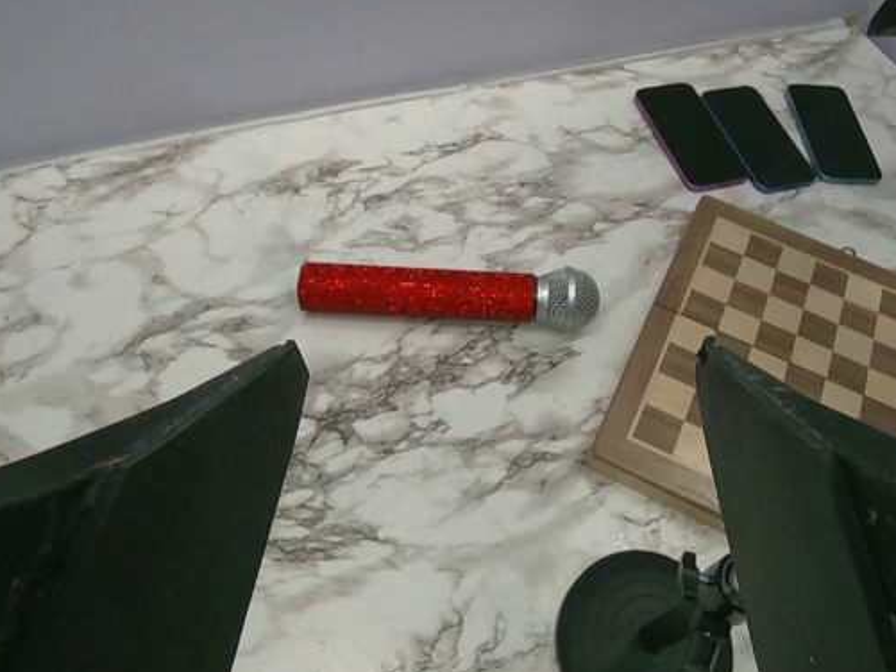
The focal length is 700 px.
Query: Tell me the sideways offset of the red microphone seen at [562, 299] relative to the end effector. Report lengths in cm. Digits only. Positive means right.
Result: +3.2
Query: tool tip to the stand seen at [644, 621], distance please
Report lengths in cm. Digits only.
Result: 35.6
Query: gripper pushed 12 cm where it points... still short of the red microphone seen at [562, 299]? Answer yes or no.
Result: Yes.
